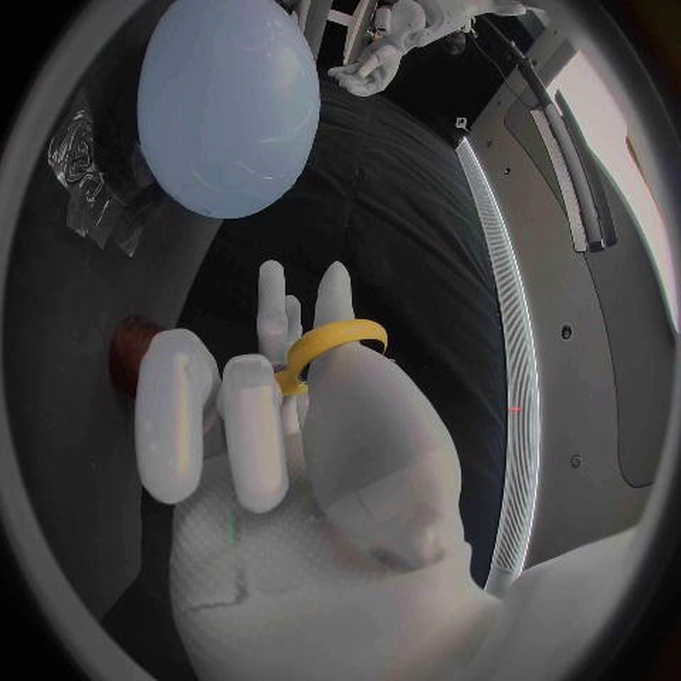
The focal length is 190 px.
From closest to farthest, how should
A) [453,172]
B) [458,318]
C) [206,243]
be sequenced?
[206,243], [458,318], [453,172]

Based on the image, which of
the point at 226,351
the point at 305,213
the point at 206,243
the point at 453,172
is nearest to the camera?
the point at 206,243

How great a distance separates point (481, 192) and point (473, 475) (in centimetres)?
220.2

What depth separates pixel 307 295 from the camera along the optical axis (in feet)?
2.343

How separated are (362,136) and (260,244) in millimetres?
1158

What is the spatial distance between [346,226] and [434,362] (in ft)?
2.257

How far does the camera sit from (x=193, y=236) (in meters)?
0.261

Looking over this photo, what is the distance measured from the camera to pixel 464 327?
1026mm

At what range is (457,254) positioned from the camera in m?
1.181

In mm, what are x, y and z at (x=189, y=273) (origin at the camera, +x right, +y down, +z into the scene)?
(-266, -98, 280)

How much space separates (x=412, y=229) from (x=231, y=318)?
3.448ft

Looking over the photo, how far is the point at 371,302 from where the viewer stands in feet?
2.662

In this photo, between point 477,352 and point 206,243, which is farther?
point 477,352

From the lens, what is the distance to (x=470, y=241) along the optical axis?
1318 millimetres

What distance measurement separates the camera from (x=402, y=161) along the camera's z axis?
123.8 centimetres

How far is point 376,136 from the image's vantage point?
121.4 cm

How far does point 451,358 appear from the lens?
3.036 feet

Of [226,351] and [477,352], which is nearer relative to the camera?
[226,351]

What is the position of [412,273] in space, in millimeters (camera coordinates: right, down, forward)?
(408, -287, 947)

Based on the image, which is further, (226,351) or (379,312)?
(379,312)

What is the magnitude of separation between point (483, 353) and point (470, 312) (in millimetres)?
237

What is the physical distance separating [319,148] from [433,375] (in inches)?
48.33

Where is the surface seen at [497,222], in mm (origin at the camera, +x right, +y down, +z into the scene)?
(1545, -906, 1303)
